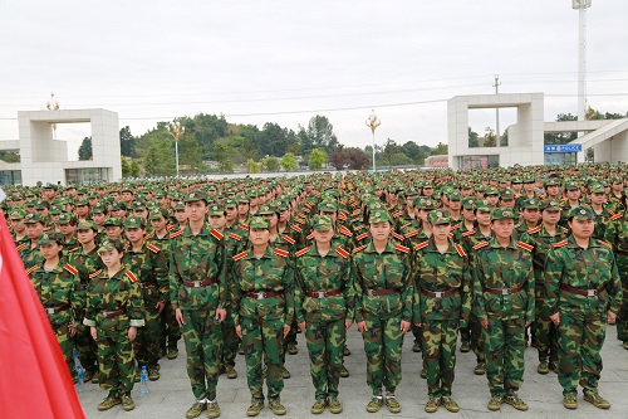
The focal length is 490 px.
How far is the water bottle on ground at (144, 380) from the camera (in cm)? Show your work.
Endpoints: (143, 365), (144, 395)
Actual size ≈ 35.6 cm
Size in the image = sqrt((144 - 143)^2 + (395 - 365)^2) = 30 px
Depth = focal length * actual size / size in the image = 490 * 35.6 / 30 = 581.5 cm
